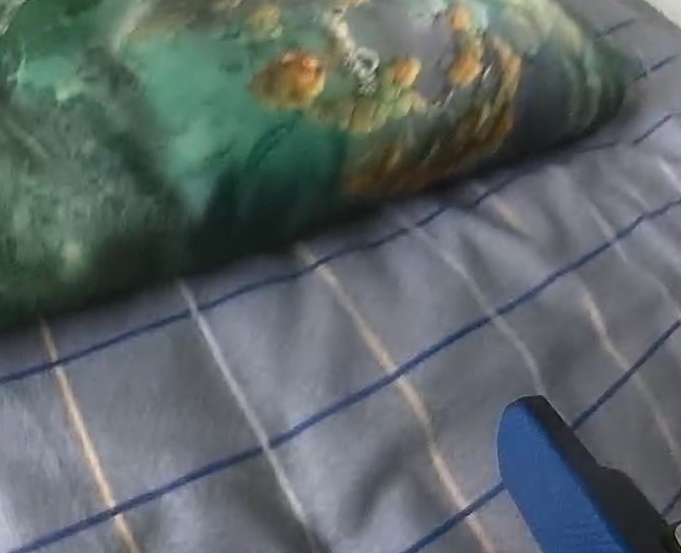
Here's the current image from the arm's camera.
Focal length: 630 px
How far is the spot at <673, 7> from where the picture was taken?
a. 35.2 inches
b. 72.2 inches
b
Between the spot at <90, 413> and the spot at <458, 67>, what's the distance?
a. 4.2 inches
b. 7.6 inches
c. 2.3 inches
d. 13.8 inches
b
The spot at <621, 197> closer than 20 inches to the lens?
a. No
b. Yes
b
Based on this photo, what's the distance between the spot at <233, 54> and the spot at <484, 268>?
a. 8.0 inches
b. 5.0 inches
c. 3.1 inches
b
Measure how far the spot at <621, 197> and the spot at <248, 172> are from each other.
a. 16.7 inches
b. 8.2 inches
b
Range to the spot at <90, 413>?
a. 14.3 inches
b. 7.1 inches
b
